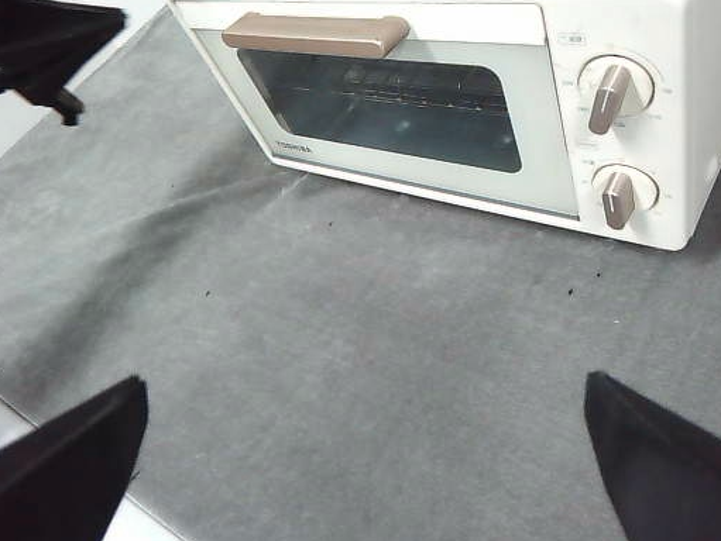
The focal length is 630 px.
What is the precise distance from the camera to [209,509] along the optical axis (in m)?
0.42

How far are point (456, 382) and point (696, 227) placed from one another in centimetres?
18.9

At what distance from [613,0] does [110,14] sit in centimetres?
36.3

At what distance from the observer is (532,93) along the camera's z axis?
0.34m

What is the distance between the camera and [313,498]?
40.4 cm

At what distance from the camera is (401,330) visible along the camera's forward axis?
1.496ft

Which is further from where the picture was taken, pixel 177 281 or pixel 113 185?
pixel 113 185

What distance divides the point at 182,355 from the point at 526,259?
279 millimetres

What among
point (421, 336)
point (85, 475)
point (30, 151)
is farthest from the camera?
point (30, 151)

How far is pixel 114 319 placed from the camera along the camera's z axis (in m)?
0.57

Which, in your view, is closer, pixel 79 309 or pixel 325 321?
pixel 325 321

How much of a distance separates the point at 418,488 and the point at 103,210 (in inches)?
18.71

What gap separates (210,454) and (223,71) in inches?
11.69

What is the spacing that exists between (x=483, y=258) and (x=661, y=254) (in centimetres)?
11.8

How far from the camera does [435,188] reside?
0.48m

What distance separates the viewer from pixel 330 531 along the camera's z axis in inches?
15.27

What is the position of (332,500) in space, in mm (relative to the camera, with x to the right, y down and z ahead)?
(-17, 142, 399)

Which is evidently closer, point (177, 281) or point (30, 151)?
point (177, 281)

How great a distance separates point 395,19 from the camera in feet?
1.14

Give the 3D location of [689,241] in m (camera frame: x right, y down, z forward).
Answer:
(0.215, -0.019, 0.417)

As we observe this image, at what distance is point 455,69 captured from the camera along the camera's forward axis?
367 mm

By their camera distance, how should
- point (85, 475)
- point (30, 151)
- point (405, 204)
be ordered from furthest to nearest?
point (30, 151) → point (405, 204) → point (85, 475)

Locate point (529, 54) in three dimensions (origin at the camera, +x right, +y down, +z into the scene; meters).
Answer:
(0.087, -0.111, 0.322)
